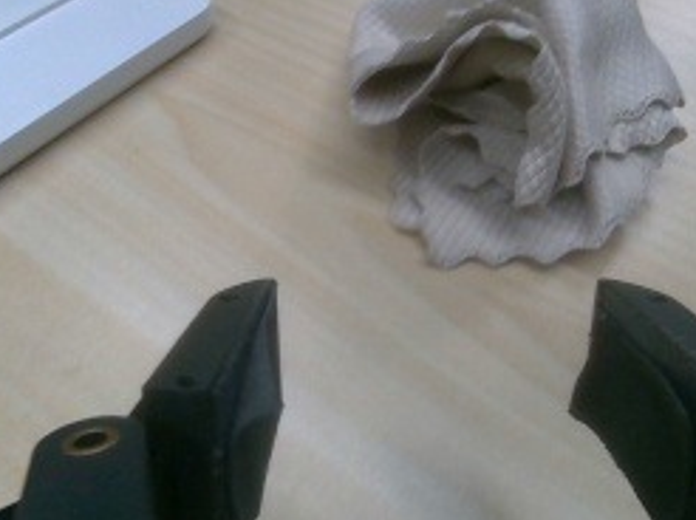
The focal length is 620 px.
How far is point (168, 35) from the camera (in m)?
0.210
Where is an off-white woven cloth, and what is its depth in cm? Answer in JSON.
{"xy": [510, 63], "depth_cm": 17.6}
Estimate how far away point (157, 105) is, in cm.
20.7
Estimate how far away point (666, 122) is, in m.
0.187
